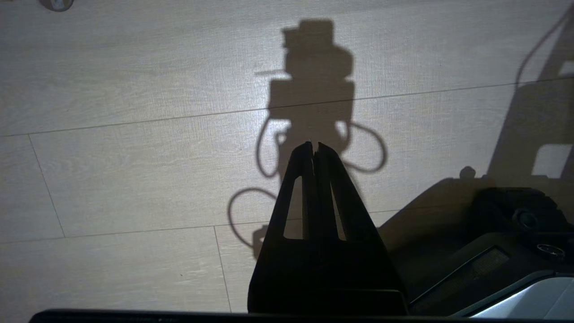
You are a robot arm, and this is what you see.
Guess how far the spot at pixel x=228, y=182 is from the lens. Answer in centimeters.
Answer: 50.3cm.
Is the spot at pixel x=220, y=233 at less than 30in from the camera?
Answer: Yes.
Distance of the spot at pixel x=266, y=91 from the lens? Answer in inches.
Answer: 18.1in.
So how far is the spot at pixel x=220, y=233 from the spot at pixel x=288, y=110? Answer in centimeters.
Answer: 25.4cm.
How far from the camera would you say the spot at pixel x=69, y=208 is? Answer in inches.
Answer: 21.0in.
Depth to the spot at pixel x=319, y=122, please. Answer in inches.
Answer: 18.6in.
